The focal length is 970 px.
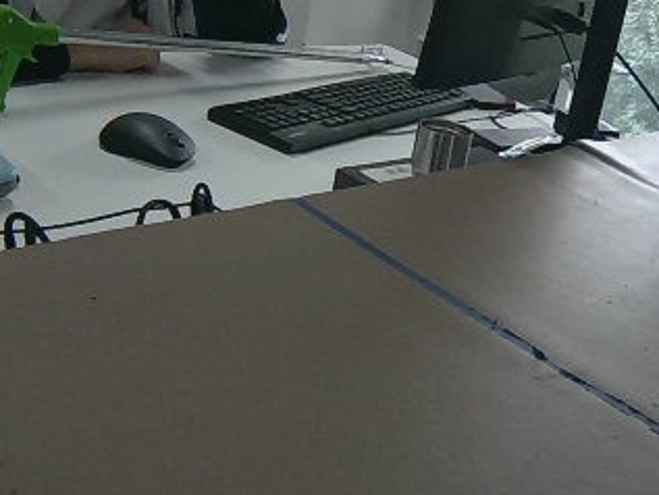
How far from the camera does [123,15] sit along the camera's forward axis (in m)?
1.479

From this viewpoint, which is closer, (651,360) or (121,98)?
(651,360)

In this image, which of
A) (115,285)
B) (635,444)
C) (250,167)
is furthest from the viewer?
(250,167)

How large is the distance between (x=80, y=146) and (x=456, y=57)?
42.2 centimetres

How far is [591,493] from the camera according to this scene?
505 mm

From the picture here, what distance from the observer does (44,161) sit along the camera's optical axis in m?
1.040

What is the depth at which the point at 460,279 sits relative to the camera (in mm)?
717

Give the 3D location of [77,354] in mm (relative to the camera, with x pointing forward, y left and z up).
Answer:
(559, 137, -59)

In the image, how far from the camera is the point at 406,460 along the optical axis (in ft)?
1.678

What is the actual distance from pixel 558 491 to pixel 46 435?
0.258 m

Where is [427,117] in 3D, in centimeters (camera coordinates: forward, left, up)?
(139.2, -14.1, 18.8)

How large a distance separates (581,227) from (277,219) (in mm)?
280

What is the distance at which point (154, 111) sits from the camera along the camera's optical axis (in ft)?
4.055

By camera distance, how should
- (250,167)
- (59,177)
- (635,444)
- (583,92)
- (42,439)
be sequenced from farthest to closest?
(583,92)
(250,167)
(59,177)
(635,444)
(42,439)

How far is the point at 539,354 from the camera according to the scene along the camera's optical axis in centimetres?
63.2

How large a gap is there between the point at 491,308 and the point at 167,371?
241 mm

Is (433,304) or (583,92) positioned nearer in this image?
(433,304)

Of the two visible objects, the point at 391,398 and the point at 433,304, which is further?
the point at 433,304

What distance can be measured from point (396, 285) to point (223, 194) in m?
0.391

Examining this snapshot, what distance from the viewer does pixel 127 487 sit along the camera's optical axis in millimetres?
468

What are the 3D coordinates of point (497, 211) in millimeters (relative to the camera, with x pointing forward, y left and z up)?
(857, -151, 32)

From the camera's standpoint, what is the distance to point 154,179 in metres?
1.047

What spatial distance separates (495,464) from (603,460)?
6.7cm
